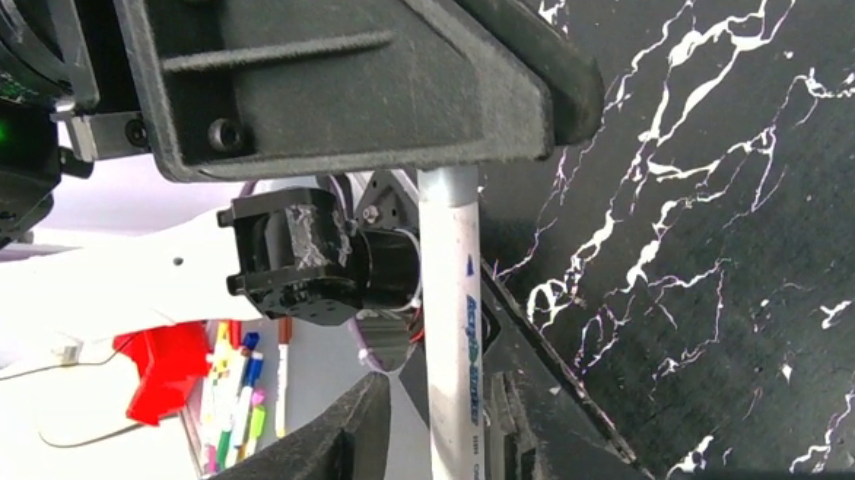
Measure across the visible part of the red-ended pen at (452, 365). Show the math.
True span ≈ 1.1 cm
Edge pixels: (427, 366), (480, 365)
Span in the image = √((480 - 427)² + (366 - 365)²) = 53 px
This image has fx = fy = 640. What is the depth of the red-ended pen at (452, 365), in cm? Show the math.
Distance from the camera = focal length × true span / span in the image = 640 × 1.1 / 53 = 13.3 cm
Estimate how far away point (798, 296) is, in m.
0.296
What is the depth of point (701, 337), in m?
0.332
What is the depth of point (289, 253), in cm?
39.8
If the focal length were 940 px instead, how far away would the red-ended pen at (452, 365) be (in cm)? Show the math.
Distance from the camera = focal length × true span / span in the image = 940 × 1.1 / 53 = 19.5 cm
